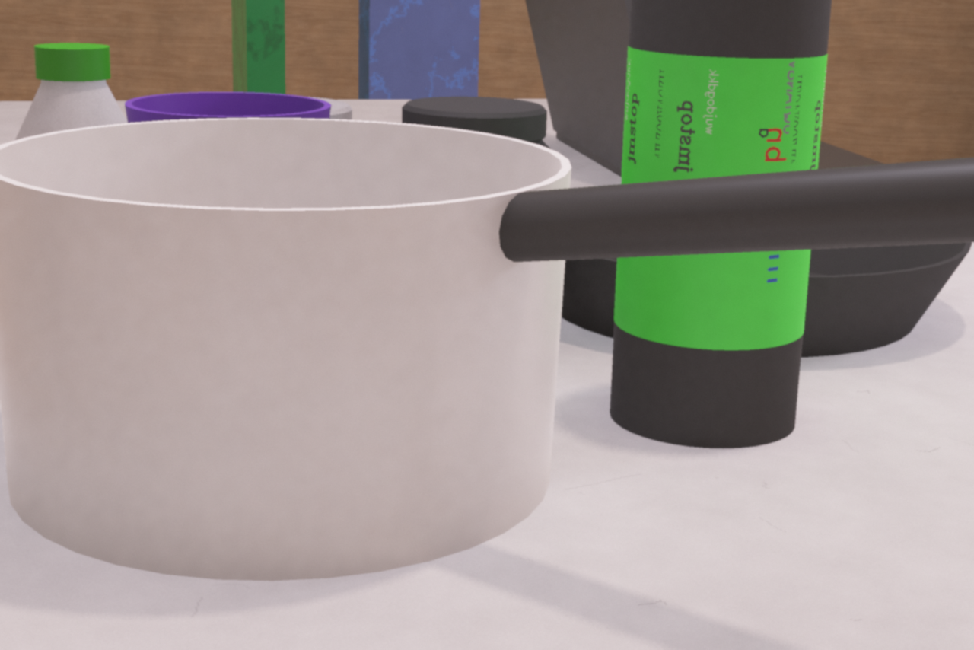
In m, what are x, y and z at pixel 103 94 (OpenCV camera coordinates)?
(-0.158, -0.095, 0.615)

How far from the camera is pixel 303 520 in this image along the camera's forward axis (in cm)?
45.1

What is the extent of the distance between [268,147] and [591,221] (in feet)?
0.706

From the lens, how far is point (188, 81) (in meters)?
3.731

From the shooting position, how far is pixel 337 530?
0.454 metres

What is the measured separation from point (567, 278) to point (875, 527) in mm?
255

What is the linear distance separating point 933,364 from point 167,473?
40.0 cm

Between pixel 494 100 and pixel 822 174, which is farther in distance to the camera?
pixel 494 100

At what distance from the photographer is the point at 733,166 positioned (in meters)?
0.552

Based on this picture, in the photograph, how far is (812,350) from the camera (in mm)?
705

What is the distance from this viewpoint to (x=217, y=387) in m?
0.437

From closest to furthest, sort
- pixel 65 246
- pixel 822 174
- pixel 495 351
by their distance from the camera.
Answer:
pixel 822 174 → pixel 65 246 → pixel 495 351

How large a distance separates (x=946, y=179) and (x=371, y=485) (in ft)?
0.623

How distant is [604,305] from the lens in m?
0.718

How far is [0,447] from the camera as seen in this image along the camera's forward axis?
22.07 inches

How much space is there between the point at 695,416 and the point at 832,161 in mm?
702

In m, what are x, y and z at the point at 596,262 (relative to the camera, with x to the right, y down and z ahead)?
(0.051, -0.029, 0.701)

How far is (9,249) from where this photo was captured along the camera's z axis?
1.514ft

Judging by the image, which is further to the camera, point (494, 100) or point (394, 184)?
point (494, 100)

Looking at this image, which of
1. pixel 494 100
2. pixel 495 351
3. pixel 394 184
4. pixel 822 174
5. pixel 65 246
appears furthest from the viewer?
pixel 494 100

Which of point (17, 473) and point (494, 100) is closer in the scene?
point (17, 473)

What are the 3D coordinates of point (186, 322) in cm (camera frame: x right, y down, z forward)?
(-8.7, -0.1, 43.2)

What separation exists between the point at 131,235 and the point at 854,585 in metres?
0.243
